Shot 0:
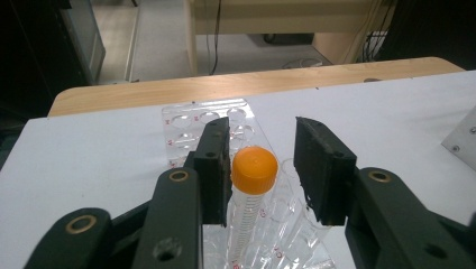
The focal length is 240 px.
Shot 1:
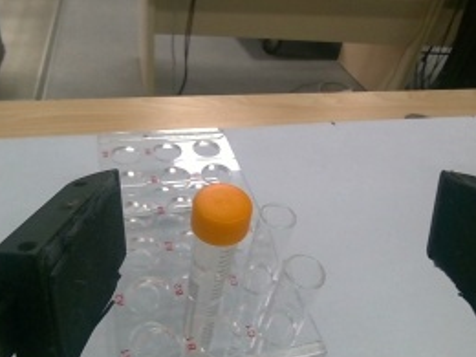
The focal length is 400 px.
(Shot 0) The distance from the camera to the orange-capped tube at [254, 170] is 9.1 centimeters.
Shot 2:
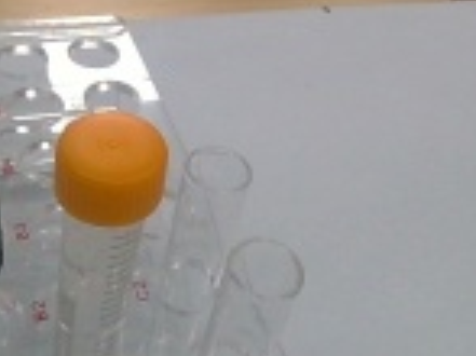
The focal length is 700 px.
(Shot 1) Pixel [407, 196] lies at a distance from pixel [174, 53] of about 187.8 centimeters.
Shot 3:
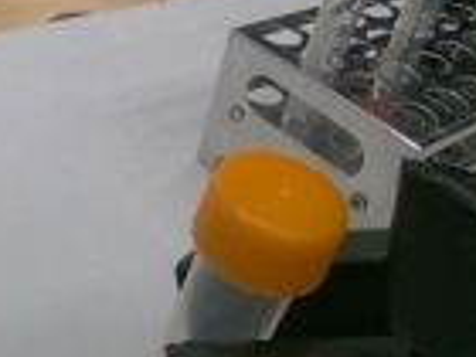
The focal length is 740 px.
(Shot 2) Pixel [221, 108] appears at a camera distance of 33.7 centimeters.
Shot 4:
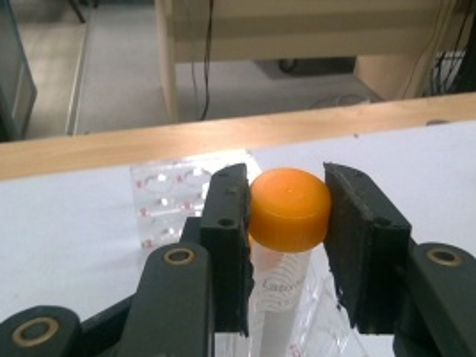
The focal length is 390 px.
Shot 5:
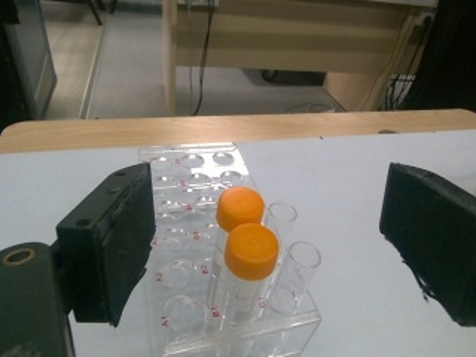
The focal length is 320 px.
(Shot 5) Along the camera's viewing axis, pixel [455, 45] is 128.3 centimeters out.
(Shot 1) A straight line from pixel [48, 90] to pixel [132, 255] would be 173.9 centimeters long.
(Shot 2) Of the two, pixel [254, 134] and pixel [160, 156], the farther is pixel [254, 134].
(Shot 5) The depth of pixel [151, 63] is 232.0 centimeters.
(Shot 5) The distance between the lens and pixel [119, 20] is 308.0 centimeters.
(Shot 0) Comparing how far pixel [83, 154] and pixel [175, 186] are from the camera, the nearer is pixel [175, 186].
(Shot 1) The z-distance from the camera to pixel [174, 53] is 204.6 centimeters.
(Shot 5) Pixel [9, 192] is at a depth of 28.9 centimeters.
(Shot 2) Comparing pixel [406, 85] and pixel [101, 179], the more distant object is pixel [406, 85].
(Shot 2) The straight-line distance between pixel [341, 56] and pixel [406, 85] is 3.9 centimeters.
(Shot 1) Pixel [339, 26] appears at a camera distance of 161.0 centimeters.
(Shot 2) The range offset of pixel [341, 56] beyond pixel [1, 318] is 23.4 centimeters.
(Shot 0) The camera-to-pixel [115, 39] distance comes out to 209.0 centimeters.
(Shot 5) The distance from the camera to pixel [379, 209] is 34.0 centimeters.
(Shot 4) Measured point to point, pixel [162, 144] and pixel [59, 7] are 349.7 centimeters apart.
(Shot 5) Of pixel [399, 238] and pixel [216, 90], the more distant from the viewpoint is pixel [216, 90].
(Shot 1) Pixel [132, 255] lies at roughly 17.8 centimeters from the camera.
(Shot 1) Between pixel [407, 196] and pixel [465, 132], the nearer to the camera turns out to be pixel [407, 196].
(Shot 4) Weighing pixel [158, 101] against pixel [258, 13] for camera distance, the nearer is pixel [258, 13].
